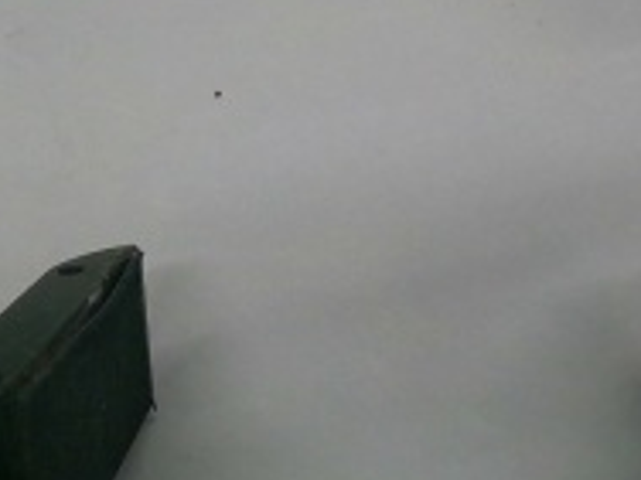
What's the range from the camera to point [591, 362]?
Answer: 15.1 cm.
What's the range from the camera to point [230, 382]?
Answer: 13.9 cm.
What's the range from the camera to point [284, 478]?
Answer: 13.7 cm.
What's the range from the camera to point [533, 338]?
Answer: 15.3 cm.
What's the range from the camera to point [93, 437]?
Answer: 8.9 cm.
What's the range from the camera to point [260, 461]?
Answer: 13.8 cm.
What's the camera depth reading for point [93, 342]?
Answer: 8.9 cm.
